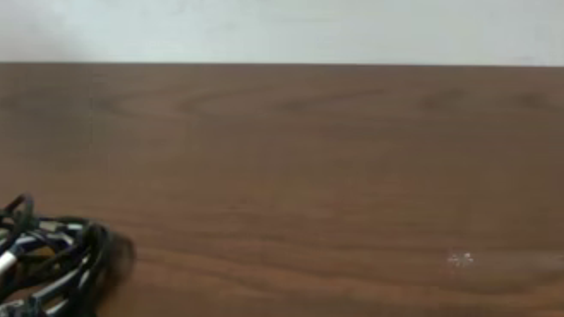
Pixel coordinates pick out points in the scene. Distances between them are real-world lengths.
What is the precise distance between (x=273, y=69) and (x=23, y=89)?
0.916 ft

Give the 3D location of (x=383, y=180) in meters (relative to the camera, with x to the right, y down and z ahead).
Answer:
(0.079, 0.017, 0.426)

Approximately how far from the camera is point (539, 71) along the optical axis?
56.3cm

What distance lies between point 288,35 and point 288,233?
0.30 metres

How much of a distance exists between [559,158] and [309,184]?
0.20m

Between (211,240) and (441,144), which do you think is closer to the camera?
(211,240)

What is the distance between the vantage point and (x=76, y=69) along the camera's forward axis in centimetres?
68.0

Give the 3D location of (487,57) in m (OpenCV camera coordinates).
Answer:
(0.222, -0.109, 0.582)

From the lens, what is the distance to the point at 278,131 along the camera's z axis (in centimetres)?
50.8

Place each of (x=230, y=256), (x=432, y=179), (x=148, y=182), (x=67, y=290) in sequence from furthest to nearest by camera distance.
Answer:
1. (x=148, y=182)
2. (x=432, y=179)
3. (x=230, y=256)
4. (x=67, y=290)

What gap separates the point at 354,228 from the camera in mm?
382

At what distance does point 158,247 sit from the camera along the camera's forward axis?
38.7 cm

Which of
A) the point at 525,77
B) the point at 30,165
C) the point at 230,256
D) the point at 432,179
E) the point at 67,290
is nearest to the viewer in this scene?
the point at 67,290

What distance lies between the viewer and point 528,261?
0.34 meters

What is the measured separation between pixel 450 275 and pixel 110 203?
0.26 metres

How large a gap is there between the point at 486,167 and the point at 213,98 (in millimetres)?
283

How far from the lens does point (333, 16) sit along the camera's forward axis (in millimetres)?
595

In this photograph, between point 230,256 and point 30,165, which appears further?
point 30,165

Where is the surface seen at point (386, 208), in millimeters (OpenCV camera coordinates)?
(76, 36, 397)

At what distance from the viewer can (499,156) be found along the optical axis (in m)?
0.44

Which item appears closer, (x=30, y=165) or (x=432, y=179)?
(x=432, y=179)

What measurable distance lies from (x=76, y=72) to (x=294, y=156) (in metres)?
0.34

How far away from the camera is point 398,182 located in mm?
422
